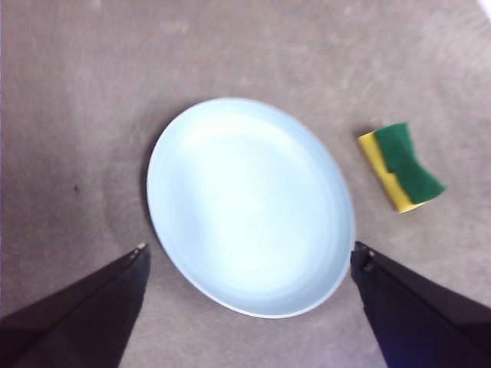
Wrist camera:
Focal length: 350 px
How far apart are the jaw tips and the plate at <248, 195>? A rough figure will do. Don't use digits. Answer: Twenty centimetres.
